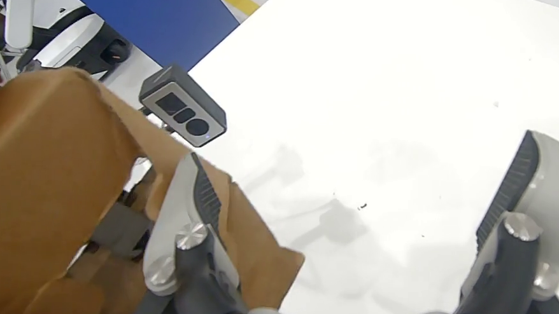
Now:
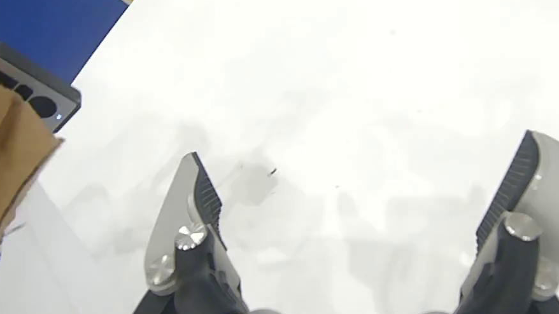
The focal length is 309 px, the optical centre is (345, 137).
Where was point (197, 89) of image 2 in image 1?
[298, 116]
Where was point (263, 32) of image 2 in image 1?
[368, 79]
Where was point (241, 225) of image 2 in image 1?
[324, 255]
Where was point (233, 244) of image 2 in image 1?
[314, 270]
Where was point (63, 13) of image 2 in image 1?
[167, 3]
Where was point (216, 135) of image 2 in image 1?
[311, 164]
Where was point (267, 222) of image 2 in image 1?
[349, 258]
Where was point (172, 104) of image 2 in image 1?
[273, 124]
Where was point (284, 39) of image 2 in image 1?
[388, 91]
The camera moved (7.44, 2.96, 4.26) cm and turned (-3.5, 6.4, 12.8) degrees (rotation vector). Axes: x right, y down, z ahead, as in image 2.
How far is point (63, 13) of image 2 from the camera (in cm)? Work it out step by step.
Match in image 1: (167, 3)
Lens distortion: too large to triangulate
Depth ≈ 111.4 cm
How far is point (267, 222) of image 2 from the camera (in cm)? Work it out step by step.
Match in image 1: (349, 258)
Lens distortion: small
With the camera's turn undone = (349, 258) rotated by (3.5, -6.4, -12.8) degrees = (339, 237)
Parallax in x = 339 - 267 = 72 px
Pixels from centre = 339 - 345 = -6 px
Depth = (focal length × move right - pixels from centre × move ahead) / parallax = (309 × 7.44 - (-6) × 4.26) / 72 = (2298.96 - (-25.56)) / 72 = 2324.52 / 72 = 32.3 cm
